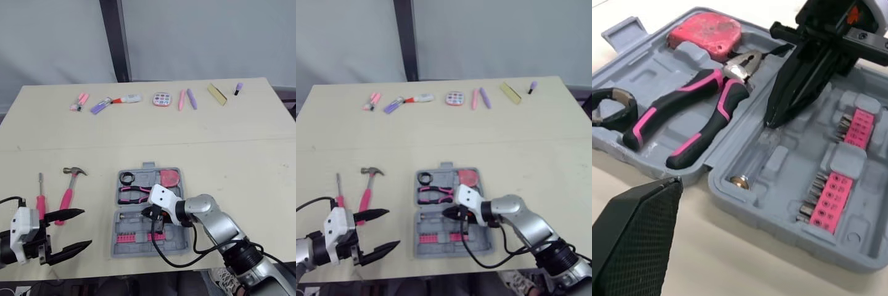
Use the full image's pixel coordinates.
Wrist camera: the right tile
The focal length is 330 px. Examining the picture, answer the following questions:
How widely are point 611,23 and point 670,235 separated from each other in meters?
0.320

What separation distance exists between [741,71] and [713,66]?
0.027m

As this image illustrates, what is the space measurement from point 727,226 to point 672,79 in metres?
0.137

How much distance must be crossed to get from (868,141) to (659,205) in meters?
0.201

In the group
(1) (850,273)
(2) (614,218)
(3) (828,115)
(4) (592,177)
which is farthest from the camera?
(3) (828,115)

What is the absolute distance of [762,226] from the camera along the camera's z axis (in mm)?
195

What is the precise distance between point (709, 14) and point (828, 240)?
25.7cm

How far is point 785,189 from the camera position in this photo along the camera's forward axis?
0.698 feet

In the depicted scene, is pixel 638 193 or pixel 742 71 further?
pixel 742 71

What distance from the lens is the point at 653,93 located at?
265 millimetres

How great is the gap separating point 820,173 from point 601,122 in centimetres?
15.4

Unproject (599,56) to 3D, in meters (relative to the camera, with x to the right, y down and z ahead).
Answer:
(-0.127, -0.083, 0.314)

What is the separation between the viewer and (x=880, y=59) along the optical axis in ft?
0.703

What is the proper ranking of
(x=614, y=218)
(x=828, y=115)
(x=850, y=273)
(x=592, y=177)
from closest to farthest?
(x=614, y=218) → (x=850, y=273) → (x=592, y=177) → (x=828, y=115)

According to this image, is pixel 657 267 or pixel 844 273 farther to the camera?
pixel 844 273

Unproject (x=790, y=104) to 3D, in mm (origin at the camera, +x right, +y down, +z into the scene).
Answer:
(37, -32, 240)

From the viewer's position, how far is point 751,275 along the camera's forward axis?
7.12 inches

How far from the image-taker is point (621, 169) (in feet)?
0.741

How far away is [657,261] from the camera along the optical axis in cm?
8.4

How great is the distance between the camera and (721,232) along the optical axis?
198 mm

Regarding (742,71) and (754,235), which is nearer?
(754,235)

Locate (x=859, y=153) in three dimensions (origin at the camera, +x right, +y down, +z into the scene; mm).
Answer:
(84, 4, 226)

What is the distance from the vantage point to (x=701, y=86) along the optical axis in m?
0.265
